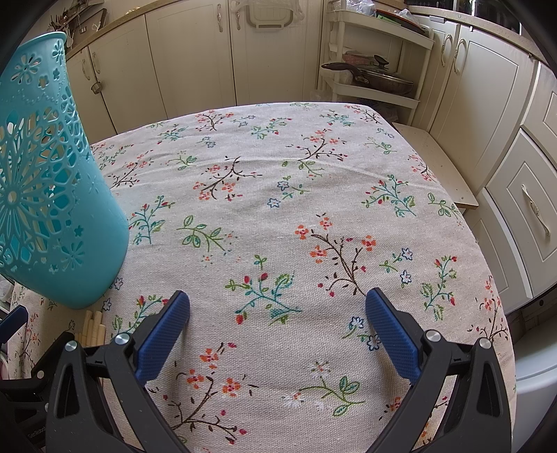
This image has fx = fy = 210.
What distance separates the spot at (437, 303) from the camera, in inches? Its depth is about 4.2 inches.
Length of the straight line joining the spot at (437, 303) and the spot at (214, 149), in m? The distance is about 0.228 meters.
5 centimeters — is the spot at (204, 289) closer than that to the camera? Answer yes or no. no
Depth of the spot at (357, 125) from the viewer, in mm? Close to 220 millimeters.
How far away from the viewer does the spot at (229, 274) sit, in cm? It's about 12.4 centimeters away.
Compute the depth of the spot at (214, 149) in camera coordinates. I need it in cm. Maybe 19.4 centimeters.
